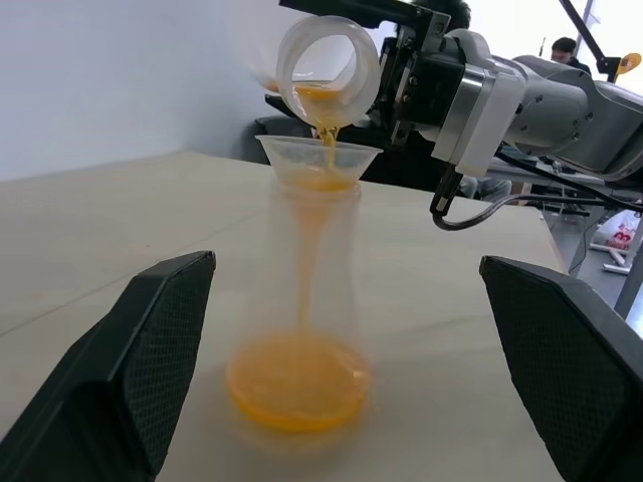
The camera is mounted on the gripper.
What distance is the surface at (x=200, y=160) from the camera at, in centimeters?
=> approx. 83.8 cm
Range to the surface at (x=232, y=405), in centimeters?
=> approx. 22.9 cm
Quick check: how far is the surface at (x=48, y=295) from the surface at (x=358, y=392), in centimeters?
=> approx. 26.5 cm
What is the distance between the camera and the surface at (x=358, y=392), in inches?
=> approx. 9.7 in
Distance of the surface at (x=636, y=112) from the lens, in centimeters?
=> approx. 24.8 cm
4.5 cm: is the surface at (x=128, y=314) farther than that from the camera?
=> yes
